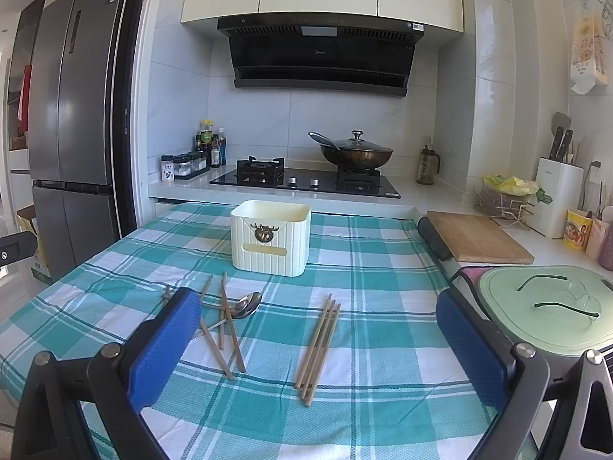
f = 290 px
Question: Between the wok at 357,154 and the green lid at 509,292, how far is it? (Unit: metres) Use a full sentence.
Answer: Going straight from the green lid at 509,292 to the wok at 357,154 covers 0.797 metres.

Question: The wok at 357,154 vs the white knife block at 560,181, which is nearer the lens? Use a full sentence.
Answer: Between the wok at 357,154 and the white knife block at 560,181, the one more in the foreground is the white knife block.

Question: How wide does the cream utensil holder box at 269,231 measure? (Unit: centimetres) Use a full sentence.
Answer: The real width of the cream utensil holder box at 269,231 is roughly 16.3 centimetres.

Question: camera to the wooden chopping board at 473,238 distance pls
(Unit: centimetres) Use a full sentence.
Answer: From the lens, the wooden chopping board at 473,238 is about 62.7 centimetres away.

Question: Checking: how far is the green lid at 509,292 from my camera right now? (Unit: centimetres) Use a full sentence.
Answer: Looking through the camera, the green lid at 509,292 is about 39.8 centimetres away.

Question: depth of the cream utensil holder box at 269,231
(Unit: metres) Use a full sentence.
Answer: Seen from the camera, the cream utensil holder box at 269,231 lies at a depth of 0.560 metres.

